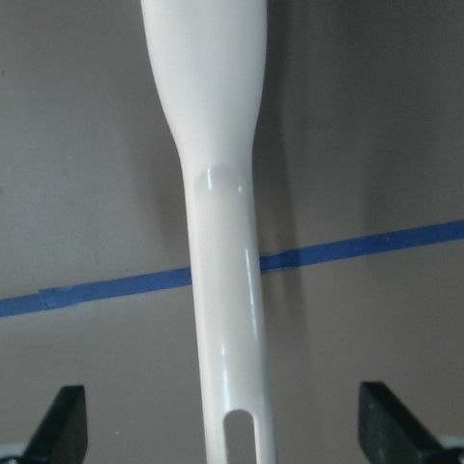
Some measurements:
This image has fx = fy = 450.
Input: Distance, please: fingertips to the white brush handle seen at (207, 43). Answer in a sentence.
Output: The Euclidean distance from the gripper fingertips to the white brush handle seen at (207, 43) is 11.8cm.
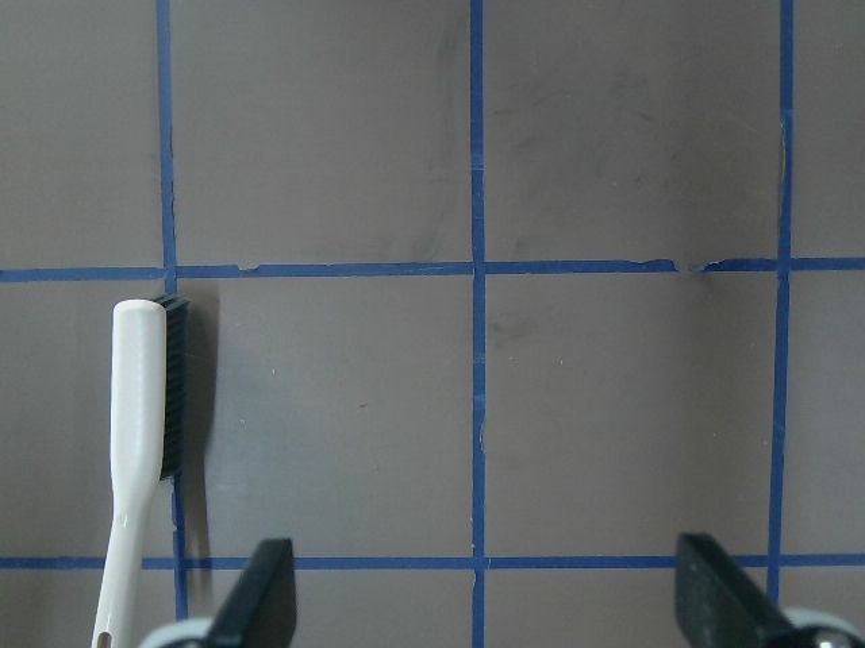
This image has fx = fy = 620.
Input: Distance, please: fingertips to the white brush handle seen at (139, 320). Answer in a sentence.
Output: The Euclidean distance from the gripper fingertips to the white brush handle seen at (139, 320) is 36.4cm.
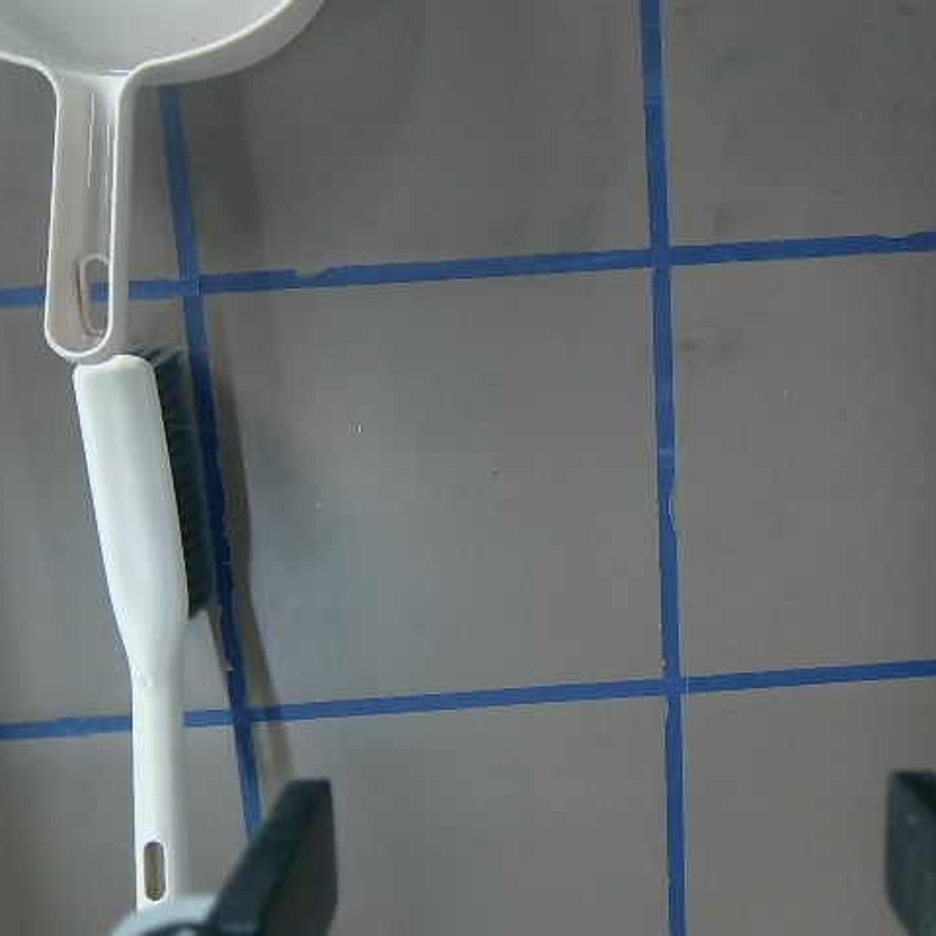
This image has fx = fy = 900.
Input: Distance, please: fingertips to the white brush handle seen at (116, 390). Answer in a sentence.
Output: The Euclidean distance from the gripper fingertips to the white brush handle seen at (116, 390) is 34.5cm.
